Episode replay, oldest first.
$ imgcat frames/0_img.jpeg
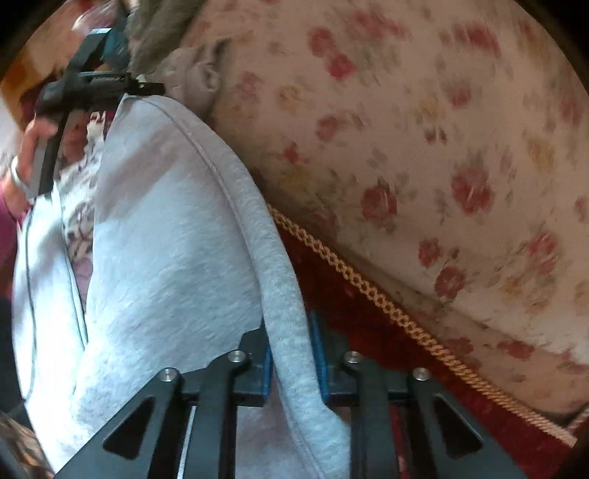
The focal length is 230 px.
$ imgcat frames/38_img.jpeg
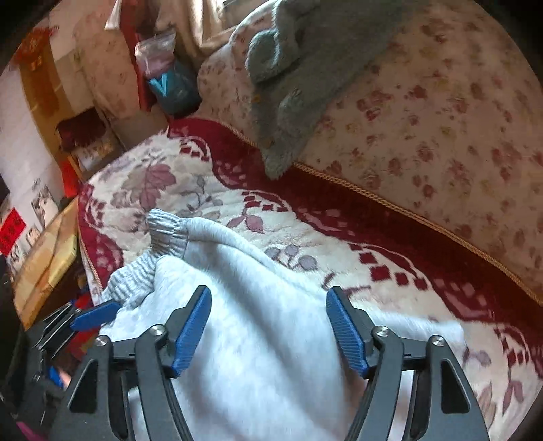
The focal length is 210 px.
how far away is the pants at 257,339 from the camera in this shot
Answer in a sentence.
That's 11.3 centimeters.
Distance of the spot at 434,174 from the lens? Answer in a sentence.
The spot at 434,174 sits about 23.6 centimeters away.
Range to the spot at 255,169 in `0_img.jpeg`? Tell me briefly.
18.9 centimeters or so.
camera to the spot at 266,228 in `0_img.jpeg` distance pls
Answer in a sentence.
It's 11.4 centimeters away.
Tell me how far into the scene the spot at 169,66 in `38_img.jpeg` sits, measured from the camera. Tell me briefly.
Around 59.5 centimeters.
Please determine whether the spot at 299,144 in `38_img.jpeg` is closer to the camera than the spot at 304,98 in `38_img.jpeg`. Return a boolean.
False
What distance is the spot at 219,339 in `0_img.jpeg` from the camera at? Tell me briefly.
Roughly 12.0 centimeters from the viewpoint.
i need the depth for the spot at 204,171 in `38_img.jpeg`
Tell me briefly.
48.1 centimeters.
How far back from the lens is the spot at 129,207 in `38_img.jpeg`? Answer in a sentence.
It's roughly 40.6 centimeters from the lens.
